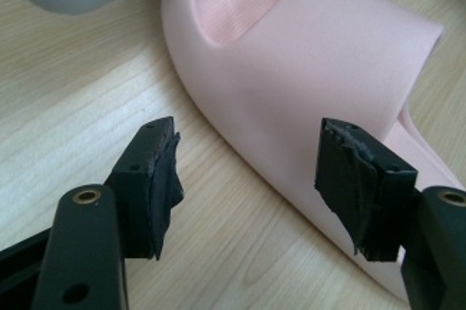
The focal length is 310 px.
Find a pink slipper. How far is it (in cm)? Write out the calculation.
Position in the image: (297, 50)
Edge pixels: (256, 168), (402, 9)
Size in the image = √((402 − 256)² + (168 − 9)²) = 216 px
True size ≈ 10.6 cm
Depth = focal length × true size ÷ size in the image = 310 × 10.6 ÷ 216 = 15.2 cm
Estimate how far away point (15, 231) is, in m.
0.13
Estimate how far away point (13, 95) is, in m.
0.14
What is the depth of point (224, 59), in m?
0.15
